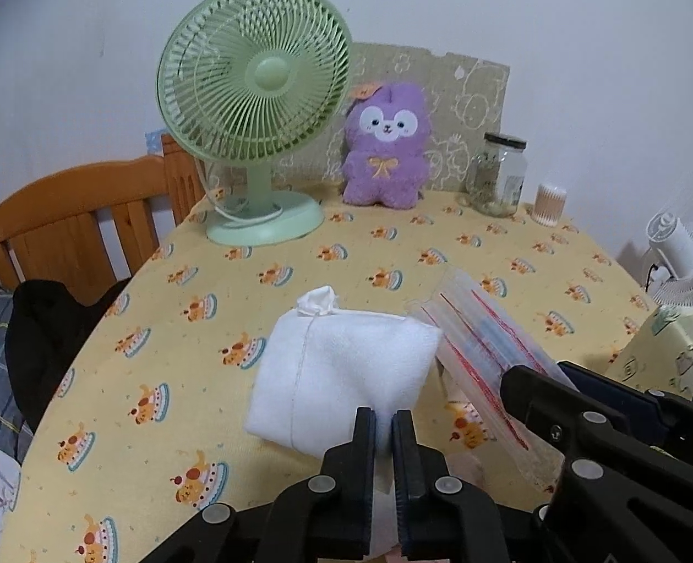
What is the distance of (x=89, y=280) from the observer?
2.228 ft

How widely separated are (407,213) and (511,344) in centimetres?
41.2

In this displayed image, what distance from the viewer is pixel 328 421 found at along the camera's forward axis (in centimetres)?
12.3

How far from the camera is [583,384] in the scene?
9.9 centimetres

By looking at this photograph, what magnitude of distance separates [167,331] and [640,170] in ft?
3.178

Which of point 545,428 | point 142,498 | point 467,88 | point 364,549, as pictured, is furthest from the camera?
point 467,88

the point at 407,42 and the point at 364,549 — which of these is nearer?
the point at 364,549

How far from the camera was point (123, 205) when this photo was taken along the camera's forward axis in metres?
0.593

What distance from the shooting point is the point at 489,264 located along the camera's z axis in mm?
389

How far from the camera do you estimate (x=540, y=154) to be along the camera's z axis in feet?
1.901

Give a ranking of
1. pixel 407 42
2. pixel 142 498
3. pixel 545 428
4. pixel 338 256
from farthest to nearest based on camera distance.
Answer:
pixel 407 42, pixel 338 256, pixel 142 498, pixel 545 428

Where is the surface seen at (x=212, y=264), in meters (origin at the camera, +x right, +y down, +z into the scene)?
(-0.161, -0.024, 0.386)

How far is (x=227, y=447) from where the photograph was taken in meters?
0.188

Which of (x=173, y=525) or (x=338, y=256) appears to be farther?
(x=338, y=256)

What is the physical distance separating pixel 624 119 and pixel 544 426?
0.811 meters

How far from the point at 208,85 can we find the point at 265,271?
8.27 inches

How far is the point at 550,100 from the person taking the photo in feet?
1.691

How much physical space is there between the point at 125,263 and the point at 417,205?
652 millimetres

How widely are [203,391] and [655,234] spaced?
858mm

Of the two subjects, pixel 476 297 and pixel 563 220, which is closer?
pixel 476 297

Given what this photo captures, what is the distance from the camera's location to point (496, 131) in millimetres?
563

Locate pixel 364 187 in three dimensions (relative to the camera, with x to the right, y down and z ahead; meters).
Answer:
(0.026, -0.148, 0.519)

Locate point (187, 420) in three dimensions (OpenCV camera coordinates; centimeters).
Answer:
(-11.4, 9.2, 20.4)
